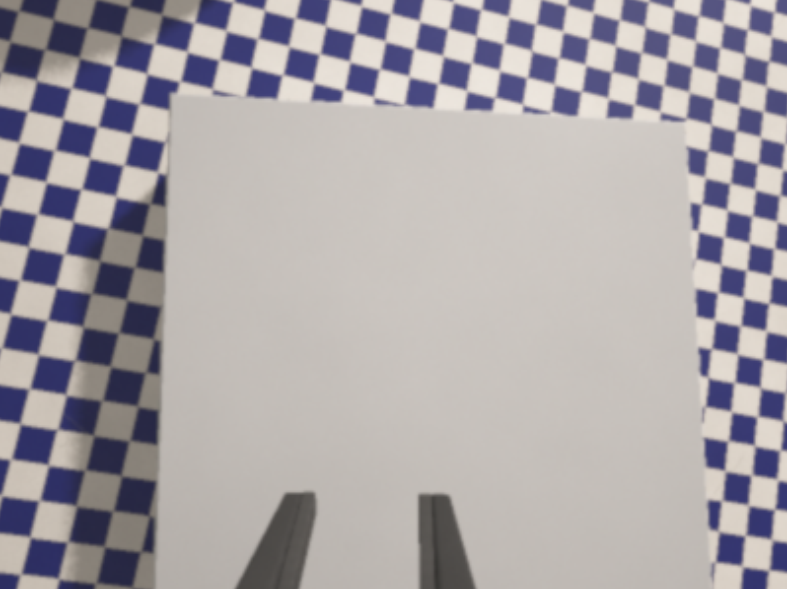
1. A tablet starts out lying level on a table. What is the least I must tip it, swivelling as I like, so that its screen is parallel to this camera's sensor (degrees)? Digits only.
9
